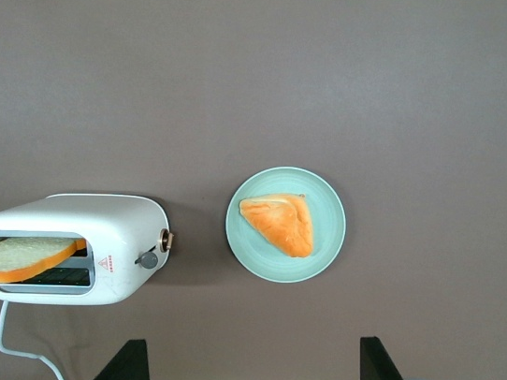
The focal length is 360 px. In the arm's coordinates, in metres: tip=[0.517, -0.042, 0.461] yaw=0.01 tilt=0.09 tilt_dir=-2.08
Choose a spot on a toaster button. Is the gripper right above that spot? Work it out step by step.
Toaster button: at (147, 259)
Where the gripper would land: (287, 187)
Error right in the picture: about -0.190 m
Error up in the picture: about -0.078 m
Picture right, in the arm's axes = (cos(yaw), sin(yaw)) = (cos(0.01), sin(0.01)) = (1.000, 0.010)
Picture up, in the arm's axes = (-sin(yaw), cos(yaw)) = (-0.010, 1.000)
Move = error right * picture right + error up * picture up = -0.190 * (1.000, 0.010) + (-0.078) * (-0.010, 1.000) = (-0.189, -0.080) m
Target = tip + move = (0.517, -0.042) + (-0.189, -0.080) = (0.328, -0.122) m
Distance to move = sqrt((-0.189)^2 + (-0.080)^2) = 0.205 m
Lined up (within 0.02 m)? 0.205 >= 0.02, so no
